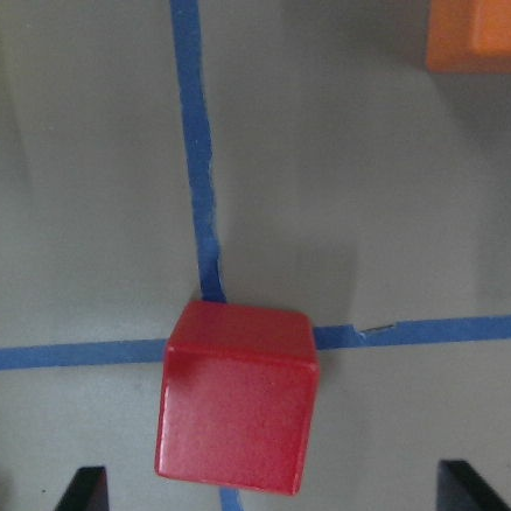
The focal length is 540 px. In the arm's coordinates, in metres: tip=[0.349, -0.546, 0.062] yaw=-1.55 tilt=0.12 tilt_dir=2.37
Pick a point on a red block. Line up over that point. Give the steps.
Red block: pixel (240, 364)
Going straight down, the gripper lands at: (270, 445)
Offset right in the picture ≈ -0.009 m
Offset up in the picture ≈ 0.028 m
Picture right, in the arm's axes = (cos(yaw), sin(yaw)) = (cos(-1.55), sin(-1.55)) = (0.021, -1.000)
Picture up, in the arm's axes = (-sin(yaw), cos(yaw)) = (1.000, 0.021)
Move = offset right × picture right + offset up × picture up = -0.009 × (0.021, -1.000) + 0.028 × (1.000, 0.021) = (0.028, 0.010) m
Goal = tip + move = (0.349, -0.546) + (0.028, 0.010) = (0.377, -0.536) m
Length of the move = √(0.028² + 0.010²) = 0.030 m
Already lined up (within 0.02 m)? 0.030 ≥ 0.02, so no
